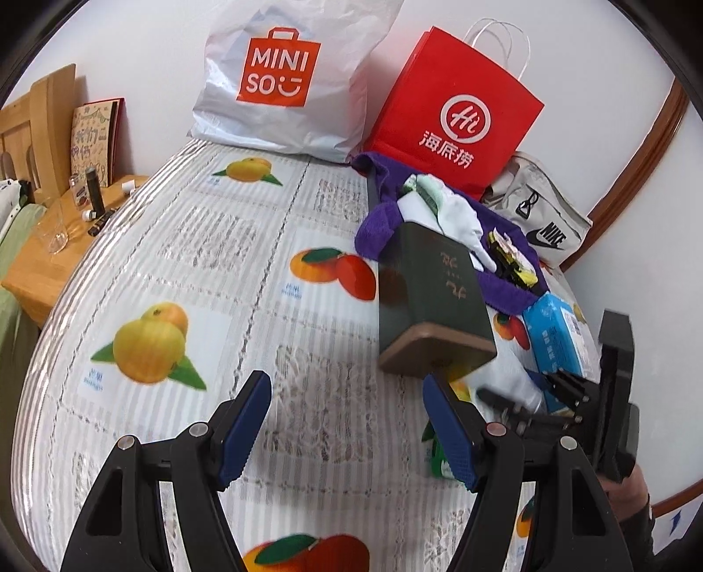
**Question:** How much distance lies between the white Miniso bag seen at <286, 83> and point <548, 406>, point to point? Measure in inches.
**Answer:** 19.9 inches

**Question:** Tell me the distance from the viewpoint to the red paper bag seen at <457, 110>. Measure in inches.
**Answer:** 12.1 inches

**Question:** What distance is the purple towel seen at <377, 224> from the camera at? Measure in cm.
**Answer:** 25.2 centimetres

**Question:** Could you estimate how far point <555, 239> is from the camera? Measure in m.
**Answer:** 0.460 metres

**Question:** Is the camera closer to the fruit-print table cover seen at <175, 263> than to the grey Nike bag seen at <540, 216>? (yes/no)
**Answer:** Yes

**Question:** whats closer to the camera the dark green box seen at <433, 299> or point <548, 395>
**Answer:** The dark green box seen at <433, 299>

